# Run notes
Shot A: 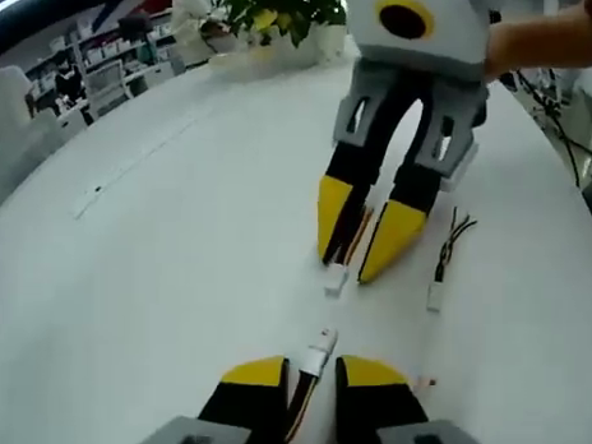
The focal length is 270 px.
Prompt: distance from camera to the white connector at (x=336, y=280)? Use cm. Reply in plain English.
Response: Close to 15.4 cm.

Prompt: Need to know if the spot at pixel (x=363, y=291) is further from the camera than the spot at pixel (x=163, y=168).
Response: Nope

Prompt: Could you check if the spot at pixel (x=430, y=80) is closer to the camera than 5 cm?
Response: Nope

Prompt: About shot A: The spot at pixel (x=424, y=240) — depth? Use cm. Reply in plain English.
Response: The camera is 17.0 cm from the spot at pixel (x=424, y=240).

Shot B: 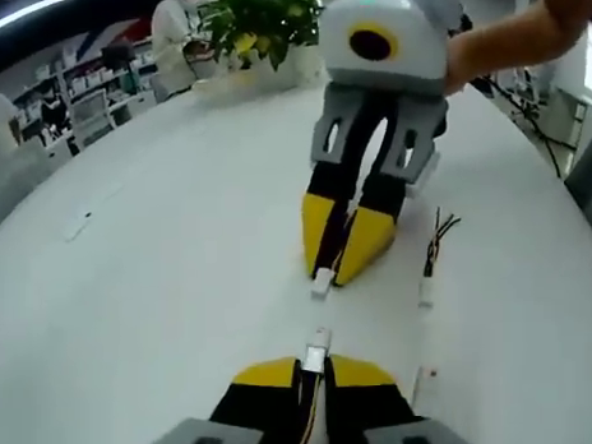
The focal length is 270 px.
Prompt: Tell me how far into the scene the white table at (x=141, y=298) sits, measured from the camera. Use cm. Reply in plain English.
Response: That's 17.0 cm.

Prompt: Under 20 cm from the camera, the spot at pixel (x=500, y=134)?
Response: Nope

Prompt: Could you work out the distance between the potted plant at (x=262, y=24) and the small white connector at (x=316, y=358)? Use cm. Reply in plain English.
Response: Straight line: 66.5 cm.

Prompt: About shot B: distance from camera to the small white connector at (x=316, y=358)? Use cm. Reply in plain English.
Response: 11.8 cm.

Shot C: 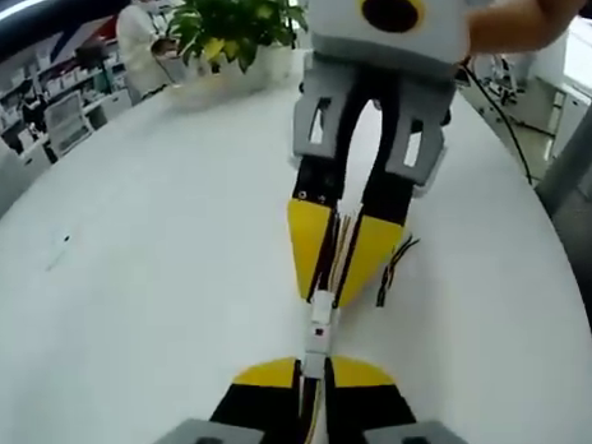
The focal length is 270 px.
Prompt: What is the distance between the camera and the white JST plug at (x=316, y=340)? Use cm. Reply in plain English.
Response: 12.4 cm from the camera.

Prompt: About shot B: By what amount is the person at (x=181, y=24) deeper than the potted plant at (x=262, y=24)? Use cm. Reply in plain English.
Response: By about 55.2 cm.

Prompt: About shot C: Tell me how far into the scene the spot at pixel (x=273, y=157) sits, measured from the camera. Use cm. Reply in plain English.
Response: Around 33.9 cm.

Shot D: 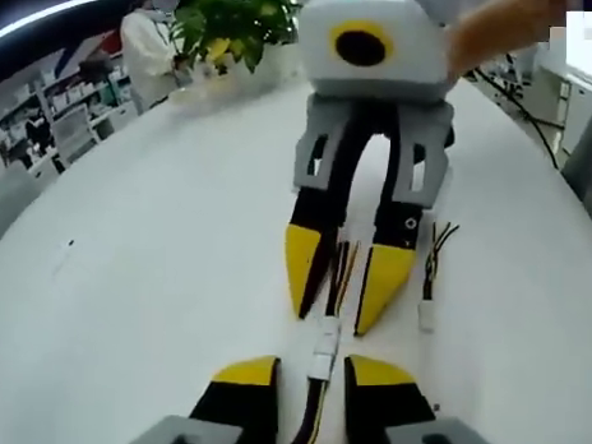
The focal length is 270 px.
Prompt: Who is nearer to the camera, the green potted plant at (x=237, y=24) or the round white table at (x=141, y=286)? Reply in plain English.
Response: That's the round white table.

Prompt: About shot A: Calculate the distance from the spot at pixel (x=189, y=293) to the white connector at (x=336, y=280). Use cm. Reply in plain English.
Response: Straight line: 9.5 cm.

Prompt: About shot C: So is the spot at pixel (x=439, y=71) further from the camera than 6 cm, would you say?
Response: Yep

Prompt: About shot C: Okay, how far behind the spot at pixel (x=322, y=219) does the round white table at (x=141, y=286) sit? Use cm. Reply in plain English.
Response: 7.8 cm more distance.

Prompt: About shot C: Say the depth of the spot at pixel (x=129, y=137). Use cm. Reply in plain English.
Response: The camera is 56.4 cm from the spot at pixel (x=129, y=137).

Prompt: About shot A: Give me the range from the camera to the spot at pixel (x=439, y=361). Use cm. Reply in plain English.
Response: Approximately 11.0 cm.

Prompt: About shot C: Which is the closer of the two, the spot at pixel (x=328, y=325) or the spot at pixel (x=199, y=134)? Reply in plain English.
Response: The spot at pixel (x=328, y=325) is the nearer one.

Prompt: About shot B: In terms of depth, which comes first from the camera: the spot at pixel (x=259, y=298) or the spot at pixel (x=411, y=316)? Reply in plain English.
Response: The spot at pixel (x=411, y=316) is nearer.

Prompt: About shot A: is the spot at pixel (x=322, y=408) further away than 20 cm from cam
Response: Nope

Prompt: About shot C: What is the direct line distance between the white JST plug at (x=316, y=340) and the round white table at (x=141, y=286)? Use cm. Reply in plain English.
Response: Looks like 16.8 cm.

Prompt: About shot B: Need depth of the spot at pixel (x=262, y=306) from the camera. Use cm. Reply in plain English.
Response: Around 15.4 cm.

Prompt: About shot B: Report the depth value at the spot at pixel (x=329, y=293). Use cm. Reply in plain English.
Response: Around 15.5 cm.

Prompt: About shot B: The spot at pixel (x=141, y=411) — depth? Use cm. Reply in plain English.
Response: Depth: 10.4 cm.

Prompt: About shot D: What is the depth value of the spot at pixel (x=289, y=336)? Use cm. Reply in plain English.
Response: Roughly 13.9 cm.

